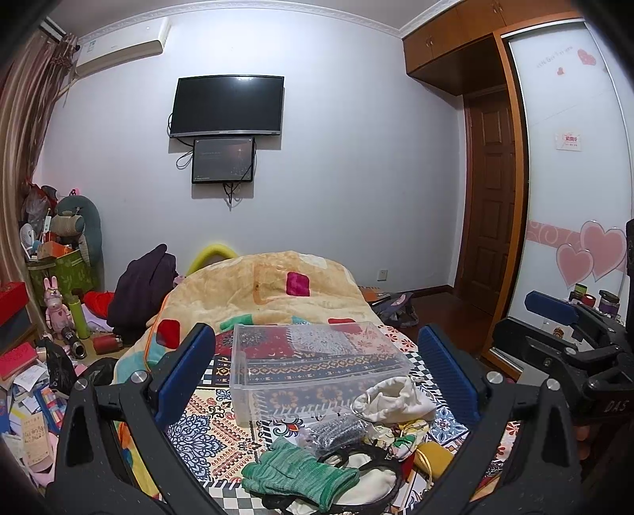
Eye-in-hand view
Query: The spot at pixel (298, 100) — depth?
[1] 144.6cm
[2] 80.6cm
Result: 1
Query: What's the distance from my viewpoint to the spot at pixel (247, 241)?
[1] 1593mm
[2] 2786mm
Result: 1
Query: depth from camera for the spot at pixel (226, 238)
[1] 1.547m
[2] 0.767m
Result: 1
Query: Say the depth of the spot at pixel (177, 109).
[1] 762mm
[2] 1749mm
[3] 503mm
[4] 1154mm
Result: 4
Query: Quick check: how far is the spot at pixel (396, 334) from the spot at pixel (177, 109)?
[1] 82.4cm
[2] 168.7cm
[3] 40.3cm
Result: 2
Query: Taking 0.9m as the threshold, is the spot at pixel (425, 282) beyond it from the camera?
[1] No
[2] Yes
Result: 2
